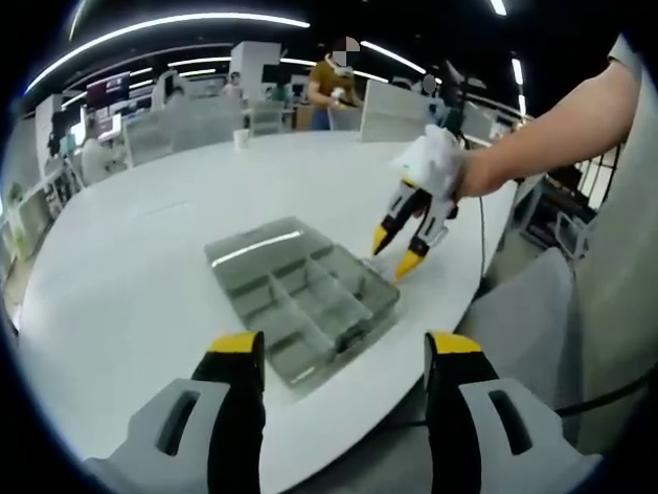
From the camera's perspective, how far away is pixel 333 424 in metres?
0.164

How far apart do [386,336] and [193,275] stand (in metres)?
0.286

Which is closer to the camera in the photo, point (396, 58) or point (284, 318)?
point (284, 318)

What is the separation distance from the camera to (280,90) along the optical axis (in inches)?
122.57

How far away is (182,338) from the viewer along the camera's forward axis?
0.690 ft

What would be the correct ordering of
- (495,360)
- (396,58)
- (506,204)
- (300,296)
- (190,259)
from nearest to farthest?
(495,360), (300,296), (190,259), (506,204), (396,58)

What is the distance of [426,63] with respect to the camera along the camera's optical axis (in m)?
3.339

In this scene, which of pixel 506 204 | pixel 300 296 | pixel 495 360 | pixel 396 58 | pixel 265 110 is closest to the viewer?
pixel 495 360

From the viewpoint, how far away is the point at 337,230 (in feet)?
1.364

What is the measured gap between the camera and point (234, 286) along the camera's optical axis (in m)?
0.254

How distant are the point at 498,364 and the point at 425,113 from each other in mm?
1744

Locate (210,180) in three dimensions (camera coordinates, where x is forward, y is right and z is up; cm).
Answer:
(56.1, -34.6, 18.9)

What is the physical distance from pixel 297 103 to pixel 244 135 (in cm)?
370.2

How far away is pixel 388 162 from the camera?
839mm

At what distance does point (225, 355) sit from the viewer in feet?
0.253

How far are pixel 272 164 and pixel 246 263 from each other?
19.12 inches

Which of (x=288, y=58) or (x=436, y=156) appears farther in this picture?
(x=288, y=58)

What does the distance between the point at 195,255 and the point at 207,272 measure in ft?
0.170

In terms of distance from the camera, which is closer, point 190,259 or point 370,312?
point 370,312

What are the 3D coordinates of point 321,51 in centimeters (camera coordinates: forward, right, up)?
(350.2, -23.5, 429.9)

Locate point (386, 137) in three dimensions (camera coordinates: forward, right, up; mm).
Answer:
(1233, 353, 680)

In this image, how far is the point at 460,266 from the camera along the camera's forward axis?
36.7cm

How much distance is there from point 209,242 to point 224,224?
59mm
